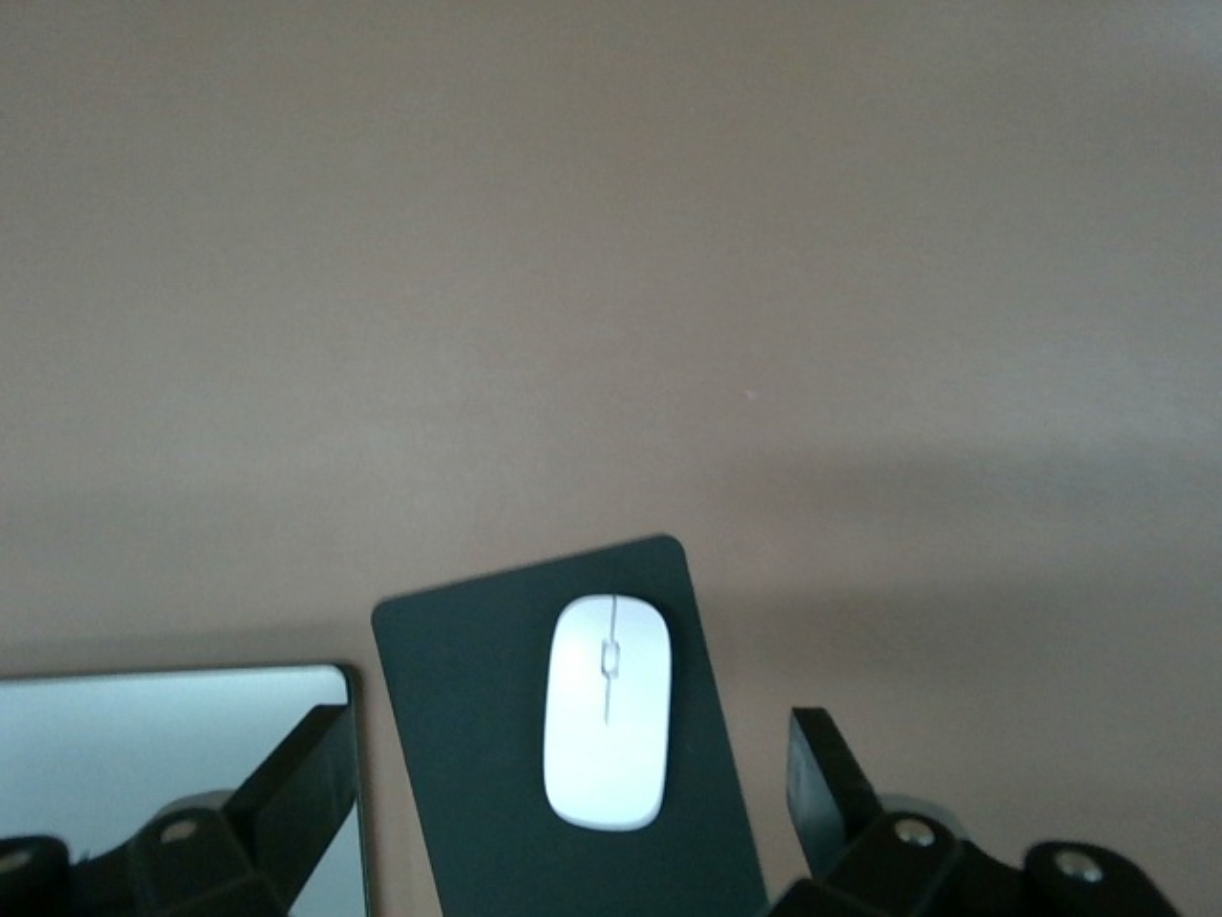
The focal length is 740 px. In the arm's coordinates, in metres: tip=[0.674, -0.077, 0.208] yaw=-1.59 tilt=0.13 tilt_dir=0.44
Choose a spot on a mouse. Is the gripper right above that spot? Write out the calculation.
Mouse: at (608, 667)
Going straight down, the gripper lands at: (620, 607)
Gap right in the picture ≈ -0.006 m
Gap up in the picture ≈ -0.028 m
Picture right, in the arm's axes = (cos(yaw), sin(yaw)) = (cos(-1.59), sin(-1.59)) = (-0.019, -1.000)
Picture up, in the arm's axes = (-sin(yaw), cos(yaw)) = (1.000, -0.019)
Move = gap right × picture right + gap up × picture up = -0.006 × (-0.019, -1.000) + (-0.028) × (1.000, -0.019) = (-0.028, 0.007) m
Goal = tip + move = (0.674, -0.077) + (-0.028, 0.007) = (0.646, -0.070) m
Distance to move = √((-0.028)² + 0.007²) = 0.029 m
Lined up (within 0.02 m)? 0.029 ≥ 0.02, so no
